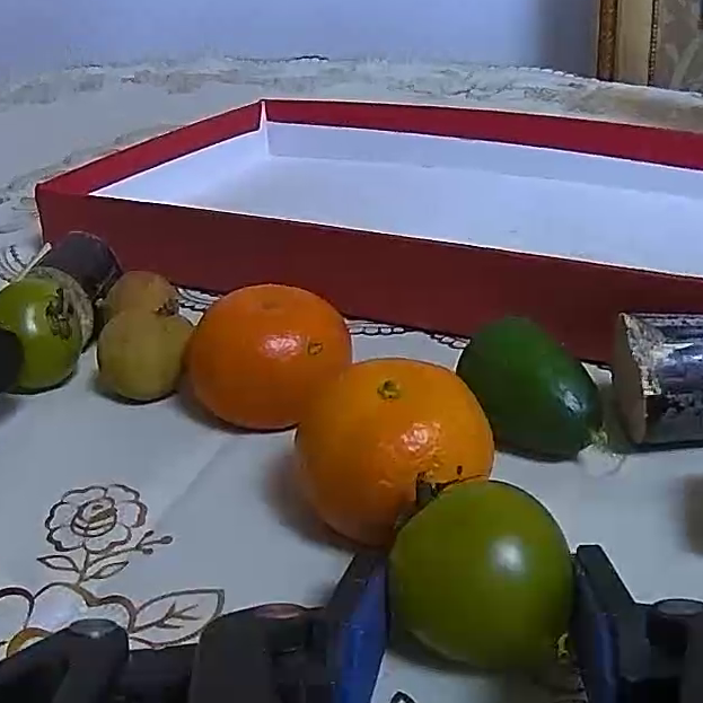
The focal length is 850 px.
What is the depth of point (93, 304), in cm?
26.2
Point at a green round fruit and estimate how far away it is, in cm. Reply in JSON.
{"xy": [36, 318], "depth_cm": 23.3}
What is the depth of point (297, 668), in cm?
9.2
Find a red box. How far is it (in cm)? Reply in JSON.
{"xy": [442, 269], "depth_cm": 26.5}
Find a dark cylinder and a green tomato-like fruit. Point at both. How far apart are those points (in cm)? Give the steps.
Dark cylinder: at (684, 366), depth ≈ 20.9 cm
Green tomato-like fruit: at (480, 574), depth ≈ 12.8 cm
Gap across the image ≈ 6.1 cm
Depth gap = 20.9 - 12.8 = 8.1 cm
Straight-line distance = √(gap across the image² + depth gap²) = √(6.1² + 8.1²) = 10.1 cm
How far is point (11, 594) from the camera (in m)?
0.165
